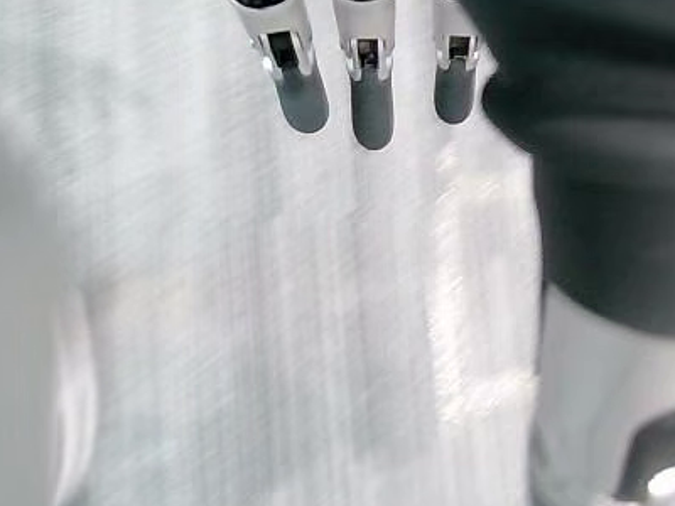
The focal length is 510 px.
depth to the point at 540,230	7.8 centimetres
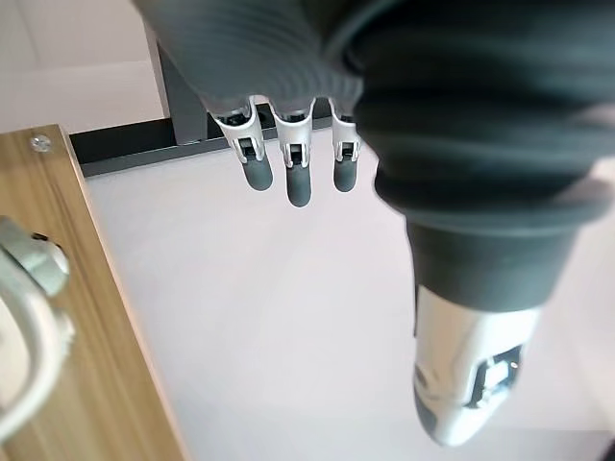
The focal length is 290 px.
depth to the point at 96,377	12.5 centimetres
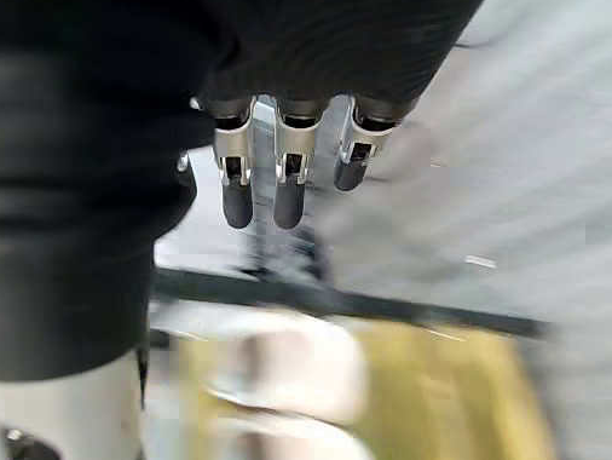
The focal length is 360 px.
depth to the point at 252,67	6.1 centimetres
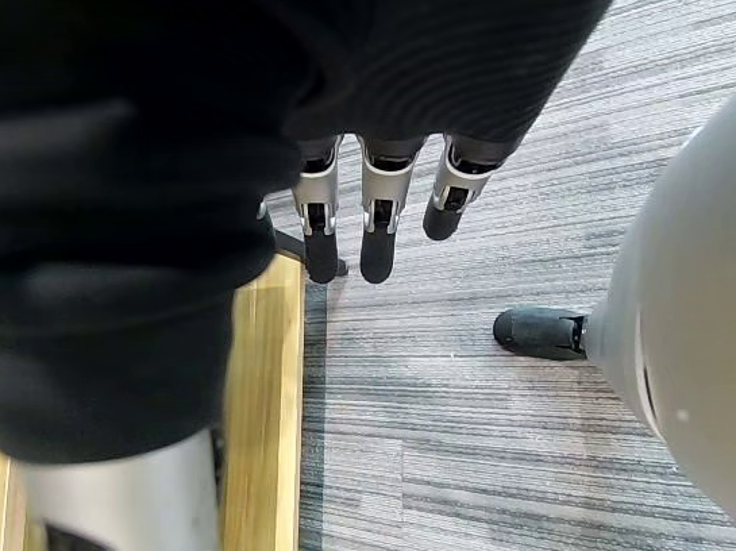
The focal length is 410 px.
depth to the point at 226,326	6.1 centimetres
